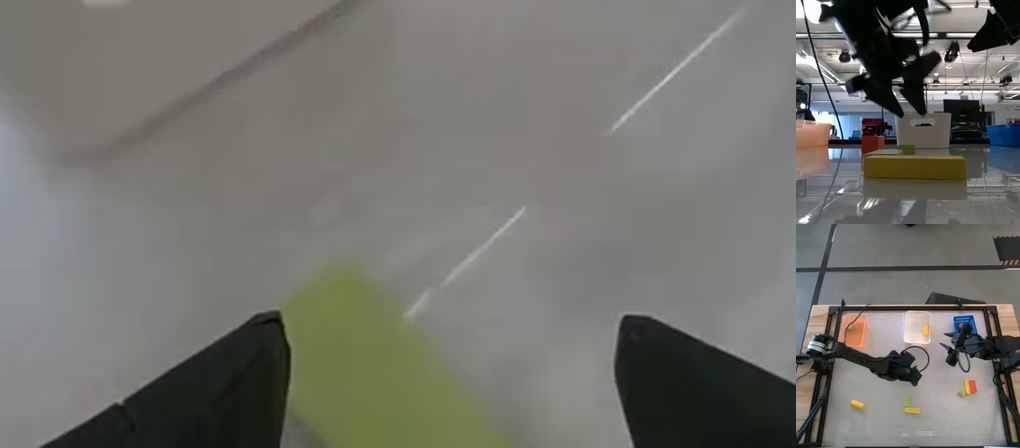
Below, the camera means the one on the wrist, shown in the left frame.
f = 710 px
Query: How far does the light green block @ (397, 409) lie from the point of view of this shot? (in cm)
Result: around 15.1 centimetres
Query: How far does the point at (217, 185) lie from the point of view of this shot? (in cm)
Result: around 18.7 centimetres
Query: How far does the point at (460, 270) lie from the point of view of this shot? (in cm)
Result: around 18.1 centimetres
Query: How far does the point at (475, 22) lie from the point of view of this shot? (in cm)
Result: around 20.7 centimetres
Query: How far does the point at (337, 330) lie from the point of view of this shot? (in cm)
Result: around 15.6 centimetres
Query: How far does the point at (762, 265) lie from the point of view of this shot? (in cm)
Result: around 18.4 centimetres
